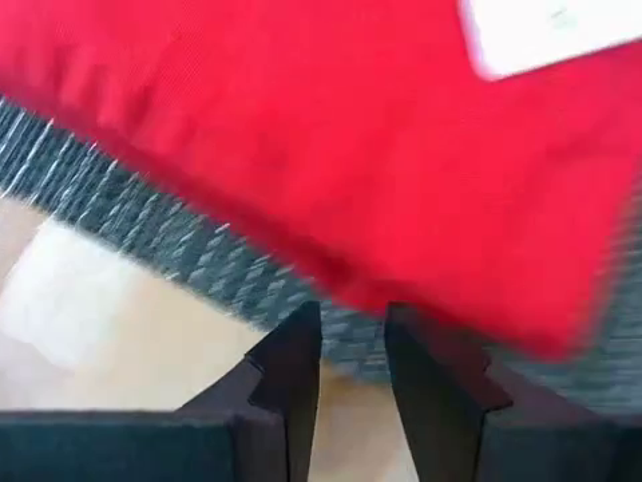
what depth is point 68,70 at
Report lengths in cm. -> Roughly 11.8 cm.
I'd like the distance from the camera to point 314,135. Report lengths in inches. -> Roughly 4.8 in.
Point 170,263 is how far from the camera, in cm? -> Roughly 12.6 cm.
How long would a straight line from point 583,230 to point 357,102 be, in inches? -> Roughly 3.0 in.
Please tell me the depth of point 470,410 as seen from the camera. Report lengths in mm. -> Roughly 62 mm.
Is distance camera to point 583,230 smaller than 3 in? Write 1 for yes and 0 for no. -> 0
